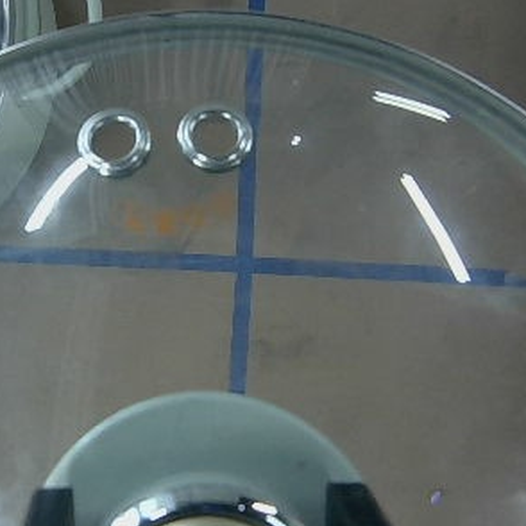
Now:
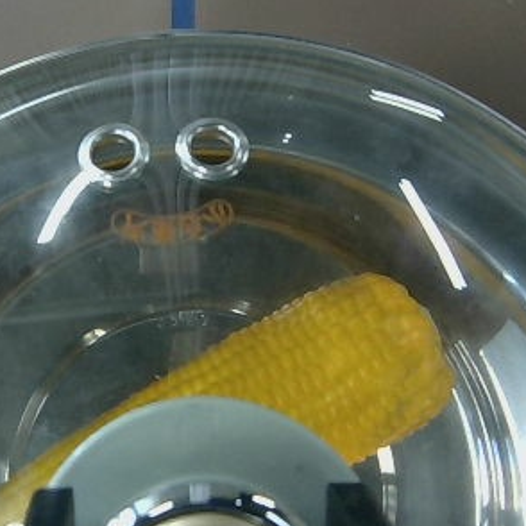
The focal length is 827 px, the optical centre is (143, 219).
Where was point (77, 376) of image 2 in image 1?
out of view
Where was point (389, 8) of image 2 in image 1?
out of view
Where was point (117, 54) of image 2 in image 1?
out of view
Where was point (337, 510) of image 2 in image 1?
on the gripper
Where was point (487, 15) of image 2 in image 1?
out of view
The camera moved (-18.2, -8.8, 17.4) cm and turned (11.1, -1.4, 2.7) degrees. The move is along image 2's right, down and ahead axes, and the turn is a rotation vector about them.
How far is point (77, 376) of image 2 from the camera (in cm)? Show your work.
Match in image 1: out of view, so can't triangulate
Estimated depth ≈ 28.8 cm
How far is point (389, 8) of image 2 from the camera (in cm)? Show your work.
Match in image 1: out of view, so can't triangulate
Estimated depth ≈ 34.9 cm
